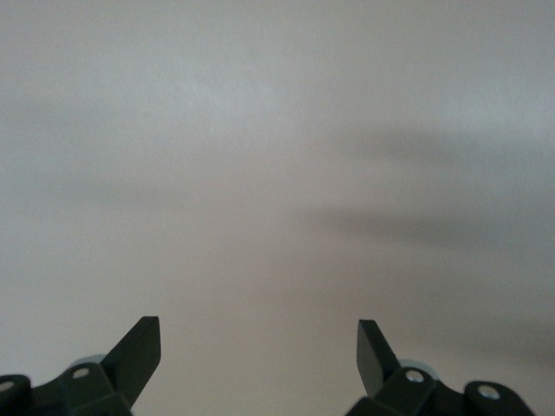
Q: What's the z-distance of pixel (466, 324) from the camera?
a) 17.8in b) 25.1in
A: a)
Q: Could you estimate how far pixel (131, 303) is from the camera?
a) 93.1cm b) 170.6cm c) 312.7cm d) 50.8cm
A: d)
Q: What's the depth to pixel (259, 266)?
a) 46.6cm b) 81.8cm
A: a)
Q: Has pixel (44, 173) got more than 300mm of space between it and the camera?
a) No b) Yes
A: b)
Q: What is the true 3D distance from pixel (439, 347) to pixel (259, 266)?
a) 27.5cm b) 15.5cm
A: a)
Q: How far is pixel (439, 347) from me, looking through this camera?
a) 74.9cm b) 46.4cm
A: b)
